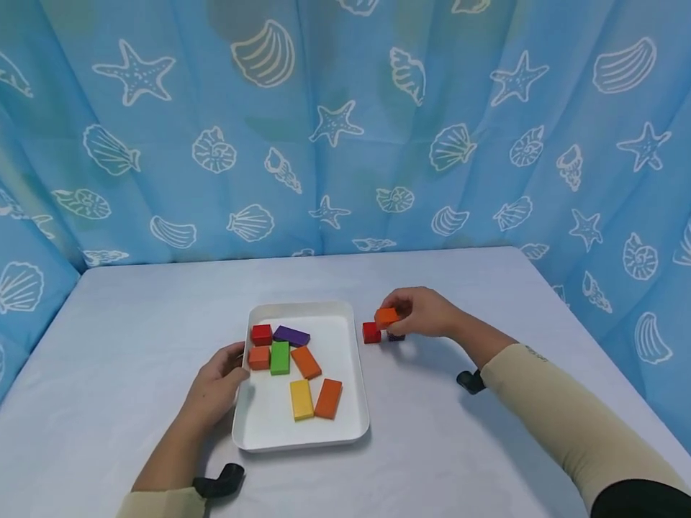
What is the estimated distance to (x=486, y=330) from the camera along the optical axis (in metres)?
0.481

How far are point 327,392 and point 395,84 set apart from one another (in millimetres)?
558

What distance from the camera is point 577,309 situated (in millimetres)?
798

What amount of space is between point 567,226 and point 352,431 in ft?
2.245

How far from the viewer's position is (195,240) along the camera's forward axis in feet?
2.478

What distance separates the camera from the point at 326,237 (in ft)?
2.643

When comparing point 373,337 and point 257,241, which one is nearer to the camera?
point 373,337

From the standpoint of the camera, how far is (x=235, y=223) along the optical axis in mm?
745

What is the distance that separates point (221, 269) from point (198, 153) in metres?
0.297

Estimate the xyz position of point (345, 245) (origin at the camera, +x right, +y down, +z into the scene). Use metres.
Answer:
(0.001, -0.033, 0.822)

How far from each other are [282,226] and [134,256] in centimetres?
32.5

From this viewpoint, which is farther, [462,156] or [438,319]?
[462,156]

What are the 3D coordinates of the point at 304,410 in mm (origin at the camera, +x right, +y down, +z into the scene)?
(-61, 251, 533)

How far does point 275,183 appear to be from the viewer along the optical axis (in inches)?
27.27

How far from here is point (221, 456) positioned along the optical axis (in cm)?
48.9

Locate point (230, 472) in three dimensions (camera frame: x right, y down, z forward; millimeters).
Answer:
(-147, 301, 458)

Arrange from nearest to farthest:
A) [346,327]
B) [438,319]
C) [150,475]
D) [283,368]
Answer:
[150,475]
[438,319]
[283,368]
[346,327]

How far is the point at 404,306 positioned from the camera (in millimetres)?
609

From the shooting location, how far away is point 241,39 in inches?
20.13

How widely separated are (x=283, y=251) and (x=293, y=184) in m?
0.199

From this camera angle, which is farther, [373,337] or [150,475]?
[373,337]

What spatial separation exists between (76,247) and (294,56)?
595 millimetres

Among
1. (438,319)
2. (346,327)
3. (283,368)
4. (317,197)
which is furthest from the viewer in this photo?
(317,197)
